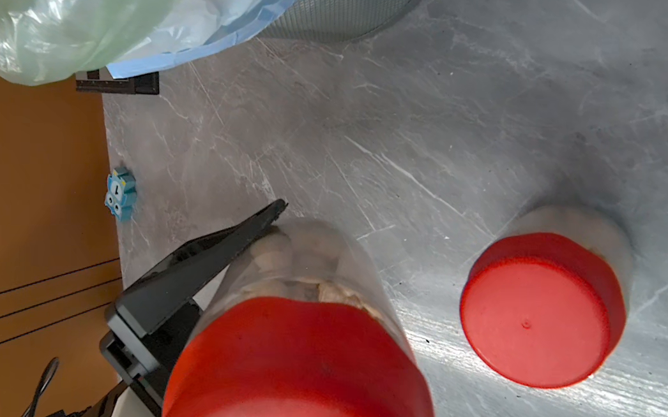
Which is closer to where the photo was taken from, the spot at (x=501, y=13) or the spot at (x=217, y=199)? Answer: Of the spot at (x=501, y=13) and the spot at (x=217, y=199), the camera is closer to the spot at (x=501, y=13).
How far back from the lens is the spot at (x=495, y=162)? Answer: The distance from the camera to the spot at (x=495, y=162) is 0.354 m.
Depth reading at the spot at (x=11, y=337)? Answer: Seen from the camera, the spot at (x=11, y=337) lies at a depth of 0.569 m.
